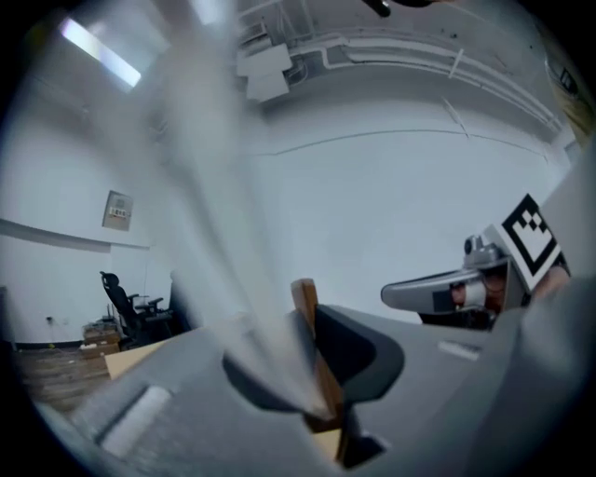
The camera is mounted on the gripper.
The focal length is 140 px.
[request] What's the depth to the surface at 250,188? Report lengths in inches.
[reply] 46.6 inches
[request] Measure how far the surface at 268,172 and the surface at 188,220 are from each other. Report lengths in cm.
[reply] 114.7 centimetres
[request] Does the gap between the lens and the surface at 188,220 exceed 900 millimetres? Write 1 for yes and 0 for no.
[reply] 1
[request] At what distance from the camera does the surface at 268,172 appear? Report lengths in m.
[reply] 1.152 metres
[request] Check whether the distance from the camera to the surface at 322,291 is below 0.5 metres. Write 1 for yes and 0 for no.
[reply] 0
